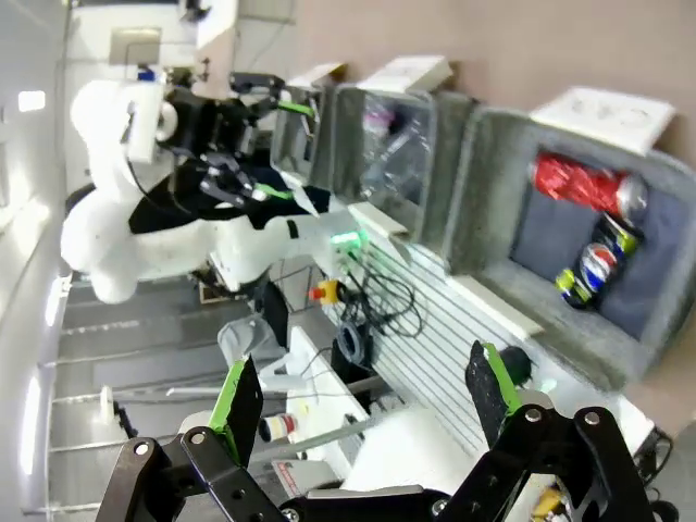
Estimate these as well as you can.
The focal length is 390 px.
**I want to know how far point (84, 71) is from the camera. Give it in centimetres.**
386.6cm, roughly.

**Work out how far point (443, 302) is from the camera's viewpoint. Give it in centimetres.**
The depth is 86.1cm.

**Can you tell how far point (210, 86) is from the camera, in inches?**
Roughly 80.8in from the viewpoint.

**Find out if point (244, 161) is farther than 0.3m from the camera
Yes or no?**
yes

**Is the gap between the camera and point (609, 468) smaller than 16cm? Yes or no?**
yes

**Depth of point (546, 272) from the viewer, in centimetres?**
Approximately 46.5cm.

